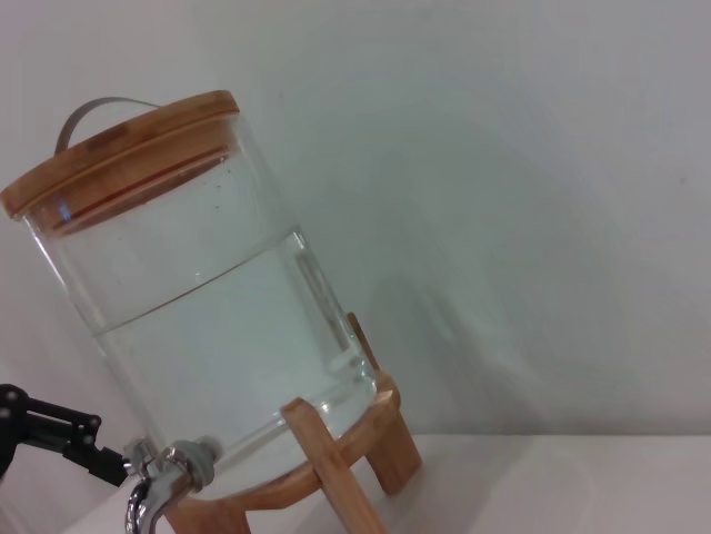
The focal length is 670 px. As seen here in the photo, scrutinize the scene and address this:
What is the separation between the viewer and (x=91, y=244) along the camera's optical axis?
15.10 inches

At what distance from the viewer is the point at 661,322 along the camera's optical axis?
42.1cm

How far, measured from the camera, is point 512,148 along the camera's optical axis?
0.429 metres

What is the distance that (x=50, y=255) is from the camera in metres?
0.403

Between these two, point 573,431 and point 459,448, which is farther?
point 459,448

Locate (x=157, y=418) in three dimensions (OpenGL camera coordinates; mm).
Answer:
(-126, -91, -414)

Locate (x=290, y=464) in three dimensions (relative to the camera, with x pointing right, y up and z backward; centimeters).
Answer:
(-4.4, -11.7, -40.7)

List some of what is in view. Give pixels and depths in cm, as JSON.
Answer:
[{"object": "faucet", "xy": [157, 482], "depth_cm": 39.0}]

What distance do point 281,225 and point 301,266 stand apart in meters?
0.028

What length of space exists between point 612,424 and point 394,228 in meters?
0.212

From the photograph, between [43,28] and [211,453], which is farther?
[43,28]

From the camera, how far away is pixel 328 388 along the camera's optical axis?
41.0 cm

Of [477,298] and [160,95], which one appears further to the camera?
[160,95]

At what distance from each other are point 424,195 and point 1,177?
0.705m

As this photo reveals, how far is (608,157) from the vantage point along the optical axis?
394 millimetres

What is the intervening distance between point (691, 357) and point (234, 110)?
0.321 metres

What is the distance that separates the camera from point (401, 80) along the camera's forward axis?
45.7 cm

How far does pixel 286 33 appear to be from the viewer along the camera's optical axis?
0.503 m
